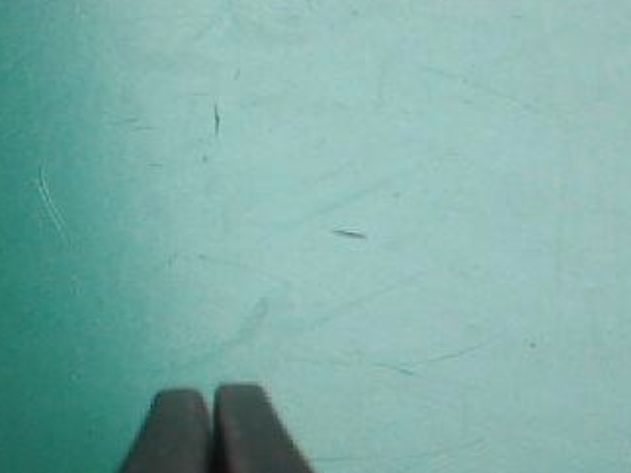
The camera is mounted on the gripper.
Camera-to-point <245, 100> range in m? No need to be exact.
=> 0.28
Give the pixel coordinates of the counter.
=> <463, 79>
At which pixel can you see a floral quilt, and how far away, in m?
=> not in the image
